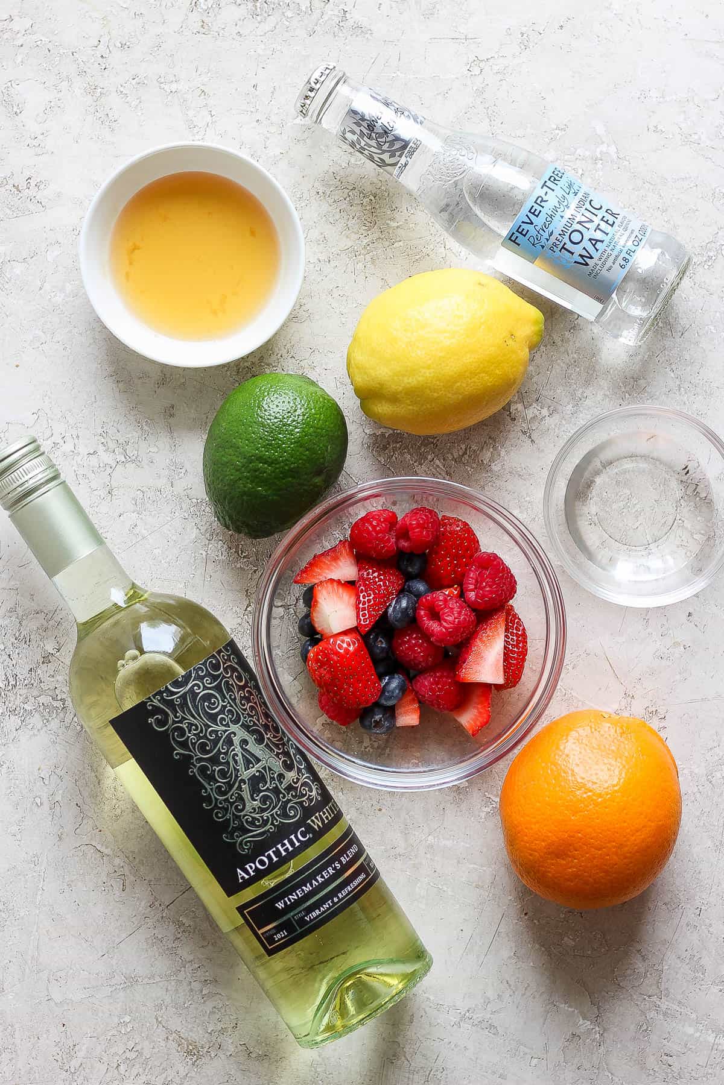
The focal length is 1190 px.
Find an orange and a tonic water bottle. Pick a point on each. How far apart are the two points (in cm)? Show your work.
Orange: pixel (592, 808), depth: about 47.7 cm
Tonic water bottle: pixel (511, 207), depth: about 51.6 cm
Difference in the image plane: about 25.3 cm
Depth difference = 51.6 - 47.7 = 3.9 cm
Distance = sqrt(difference in the image plane^2 + depth difference^2) = sqrt(25.3^2 + 3.9^2) = 25.6 cm
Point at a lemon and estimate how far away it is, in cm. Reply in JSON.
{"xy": [441, 351], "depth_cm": 48.4}
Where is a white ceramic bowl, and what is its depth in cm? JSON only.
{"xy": [102, 263], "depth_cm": 52.3}
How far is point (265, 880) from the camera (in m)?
0.471
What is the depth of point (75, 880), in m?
0.542
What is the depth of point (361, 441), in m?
0.547
